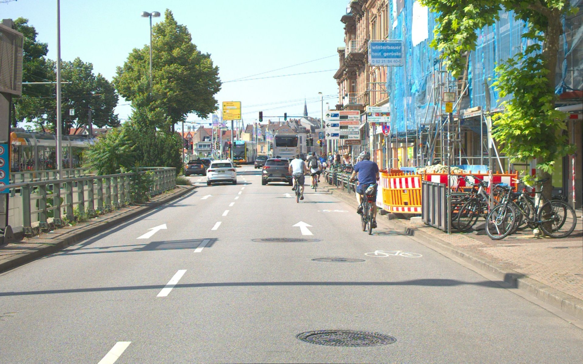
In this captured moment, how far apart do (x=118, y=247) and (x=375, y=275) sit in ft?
23.3

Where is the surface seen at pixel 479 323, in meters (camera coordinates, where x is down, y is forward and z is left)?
(1.40, 10.03, -1.83)

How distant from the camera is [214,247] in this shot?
61.8ft

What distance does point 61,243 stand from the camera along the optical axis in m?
19.3

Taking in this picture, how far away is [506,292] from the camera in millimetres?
12312

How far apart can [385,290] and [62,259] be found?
702cm

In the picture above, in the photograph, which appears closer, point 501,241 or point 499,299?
point 499,299

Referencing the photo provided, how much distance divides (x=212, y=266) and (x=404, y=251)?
13.0ft

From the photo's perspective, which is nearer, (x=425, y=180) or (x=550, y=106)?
(x=550, y=106)

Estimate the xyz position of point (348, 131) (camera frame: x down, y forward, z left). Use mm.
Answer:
(-2799, 62934, -3583)

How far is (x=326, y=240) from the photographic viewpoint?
65.2 ft

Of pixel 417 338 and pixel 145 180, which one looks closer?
pixel 417 338

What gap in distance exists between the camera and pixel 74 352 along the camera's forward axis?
8483mm

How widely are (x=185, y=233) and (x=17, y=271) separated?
692cm

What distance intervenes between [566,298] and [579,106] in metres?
10.4

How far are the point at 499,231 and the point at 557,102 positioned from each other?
2819 millimetres

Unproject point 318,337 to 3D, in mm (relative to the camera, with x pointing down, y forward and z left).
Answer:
(1375, 9031, -255)

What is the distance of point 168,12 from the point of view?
253 feet

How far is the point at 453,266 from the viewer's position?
50.4 ft

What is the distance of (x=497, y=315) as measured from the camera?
1066 centimetres

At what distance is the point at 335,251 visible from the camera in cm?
1756

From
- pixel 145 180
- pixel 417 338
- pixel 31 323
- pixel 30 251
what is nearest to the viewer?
pixel 417 338

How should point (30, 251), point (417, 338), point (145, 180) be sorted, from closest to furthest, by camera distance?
point (417, 338), point (30, 251), point (145, 180)
